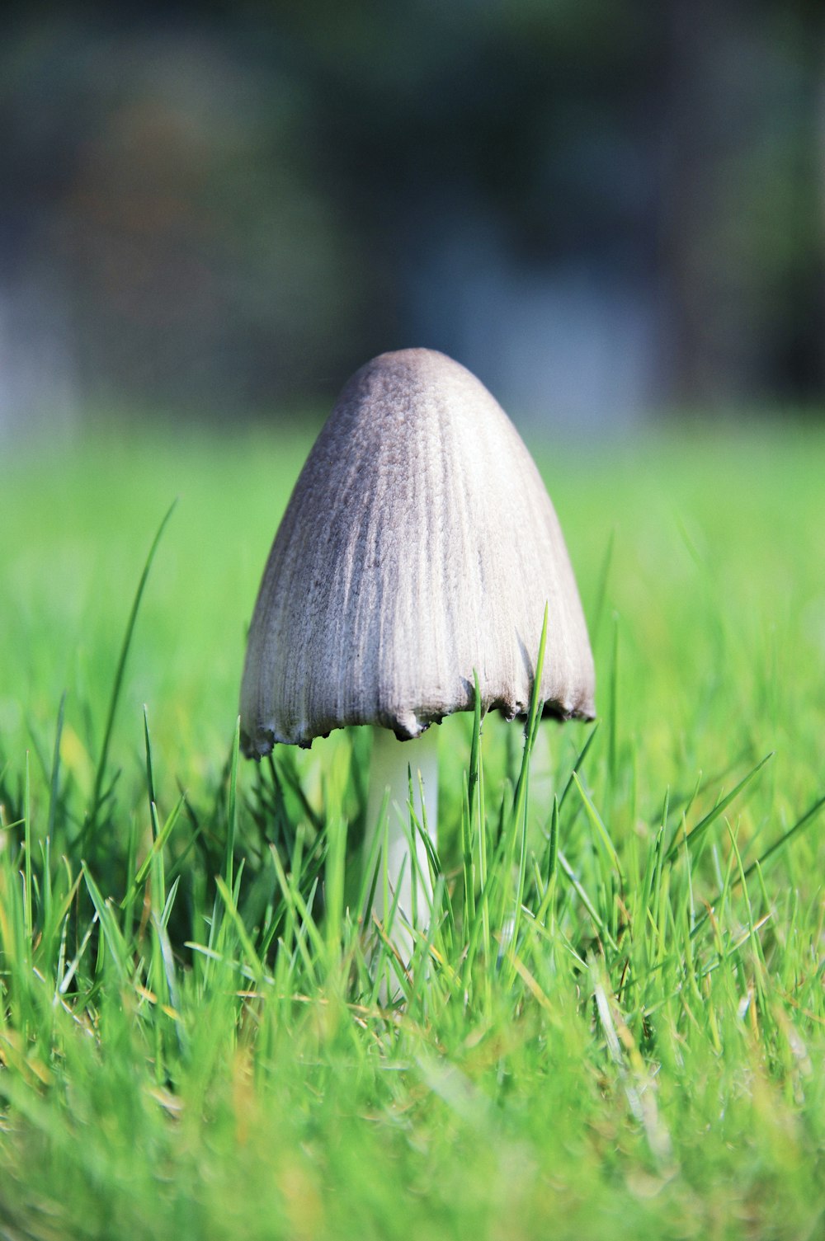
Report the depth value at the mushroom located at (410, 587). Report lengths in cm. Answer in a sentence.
The depth of the mushroom located at (410, 587) is 25.0 centimetres.
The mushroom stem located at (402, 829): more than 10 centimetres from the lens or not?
Yes
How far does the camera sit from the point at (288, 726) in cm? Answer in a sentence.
The range from the camera to the point at (288, 726) is 25.4 centimetres.
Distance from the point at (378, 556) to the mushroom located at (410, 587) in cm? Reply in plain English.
Straight-line distance, the mushroom located at (410, 587) to the point at (378, 556): 0.7 centimetres.
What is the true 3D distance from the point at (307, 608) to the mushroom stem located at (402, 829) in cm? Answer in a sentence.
The distance from the point at (307, 608) to the mushroom stem located at (402, 829) is 4.1 centimetres.
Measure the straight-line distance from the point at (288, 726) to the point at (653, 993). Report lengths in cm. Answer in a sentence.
The vector from the point at (288, 726) to the point at (653, 993) has a length of 6.4 centimetres.
